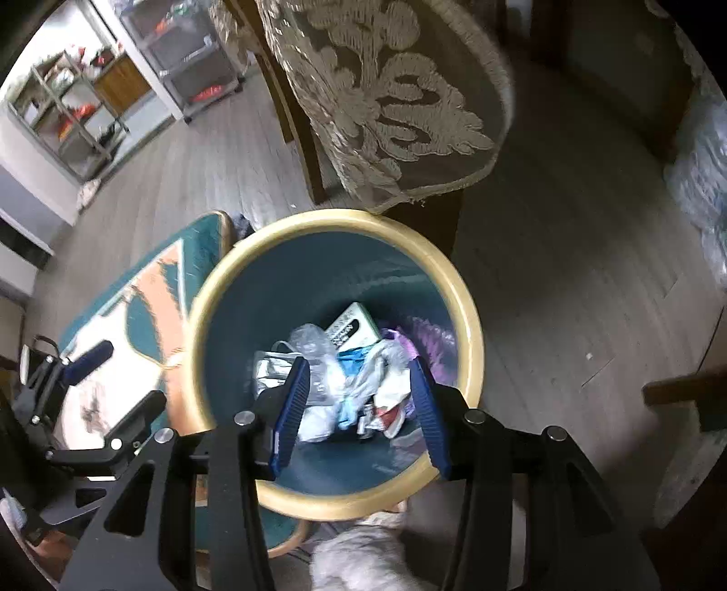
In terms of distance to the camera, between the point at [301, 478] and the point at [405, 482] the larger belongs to the point at [301, 478].
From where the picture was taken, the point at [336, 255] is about 29.2 centimetres away.
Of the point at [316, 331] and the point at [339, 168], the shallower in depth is the point at [339, 168].
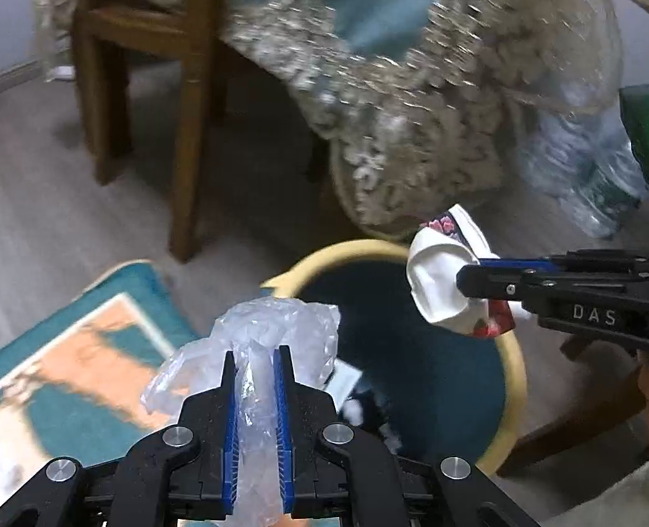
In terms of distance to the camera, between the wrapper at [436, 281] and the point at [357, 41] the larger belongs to the point at [357, 41].
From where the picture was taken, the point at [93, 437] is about 23.3 centimetres away.
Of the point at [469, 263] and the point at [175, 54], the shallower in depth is the point at [469, 263].
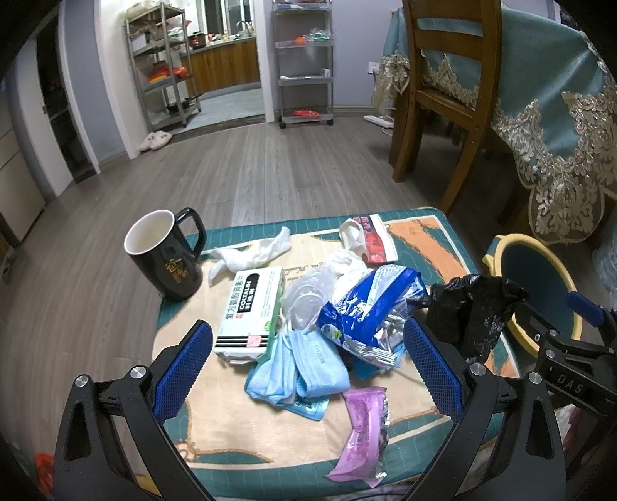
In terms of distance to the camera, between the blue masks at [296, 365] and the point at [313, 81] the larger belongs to the point at [313, 81].
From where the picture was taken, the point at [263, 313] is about 26.5 centimetres away.
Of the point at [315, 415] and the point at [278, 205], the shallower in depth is the point at [315, 415].
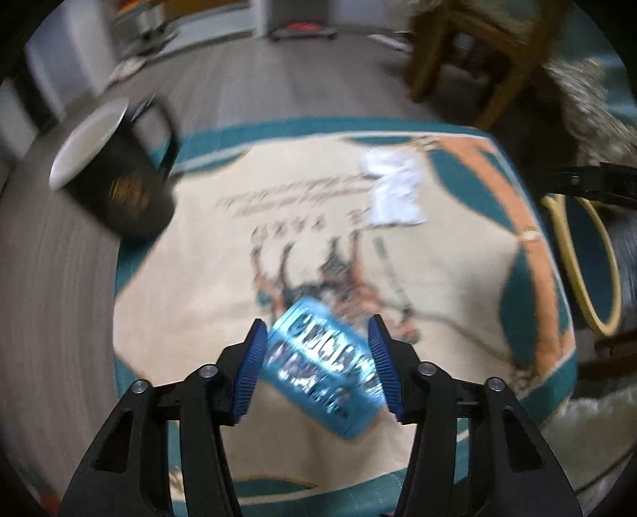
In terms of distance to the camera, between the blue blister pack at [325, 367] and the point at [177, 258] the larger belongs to the point at [177, 258].
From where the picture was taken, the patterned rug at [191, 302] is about 17.5 centimetres away.
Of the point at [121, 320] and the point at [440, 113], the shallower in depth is the point at [121, 320].
